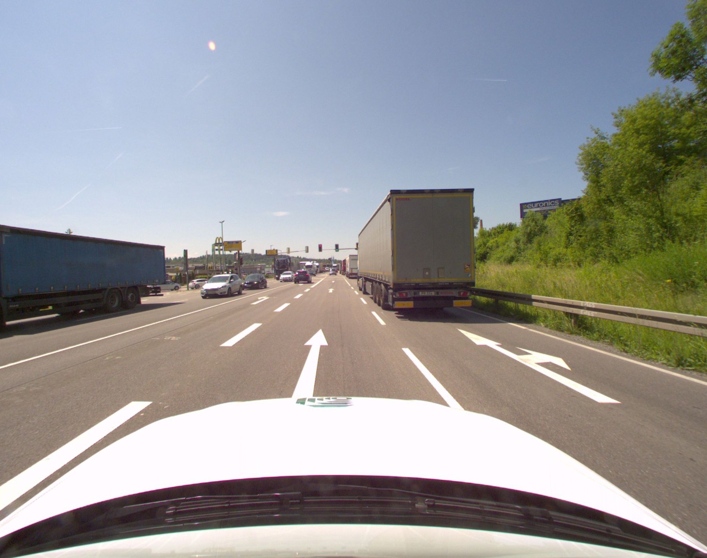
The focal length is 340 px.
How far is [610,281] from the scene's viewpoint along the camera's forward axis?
14174mm

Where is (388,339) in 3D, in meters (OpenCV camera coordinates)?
(0.72, 1.30, 7.68)

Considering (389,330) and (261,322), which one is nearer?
(389,330)

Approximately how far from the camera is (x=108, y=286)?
13474 mm

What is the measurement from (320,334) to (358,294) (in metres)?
13.4

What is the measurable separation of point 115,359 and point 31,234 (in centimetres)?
803

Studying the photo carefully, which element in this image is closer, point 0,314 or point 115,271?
point 0,314

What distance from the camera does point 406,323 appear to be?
1020 cm

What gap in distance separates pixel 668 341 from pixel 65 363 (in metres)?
11.0

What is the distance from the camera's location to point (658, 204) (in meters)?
19.6

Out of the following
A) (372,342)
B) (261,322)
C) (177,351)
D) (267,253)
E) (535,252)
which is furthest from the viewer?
(267,253)

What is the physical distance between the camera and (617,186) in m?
23.4

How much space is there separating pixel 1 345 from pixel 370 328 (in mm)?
8713

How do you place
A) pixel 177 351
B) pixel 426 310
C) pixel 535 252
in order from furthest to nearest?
pixel 535 252
pixel 426 310
pixel 177 351

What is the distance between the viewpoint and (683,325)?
19.9ft

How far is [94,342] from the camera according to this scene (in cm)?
706

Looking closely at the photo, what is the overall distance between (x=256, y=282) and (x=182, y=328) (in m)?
21.5

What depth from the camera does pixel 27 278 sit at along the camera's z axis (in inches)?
382

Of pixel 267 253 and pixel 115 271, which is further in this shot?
pixel 267 253

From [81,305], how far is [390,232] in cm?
1365

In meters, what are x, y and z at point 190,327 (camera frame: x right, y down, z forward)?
(-4.50, 1.31, 9.01)

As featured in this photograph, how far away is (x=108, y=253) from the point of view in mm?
13573

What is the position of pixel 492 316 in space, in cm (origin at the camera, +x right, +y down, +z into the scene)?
(429, 116, 1132)
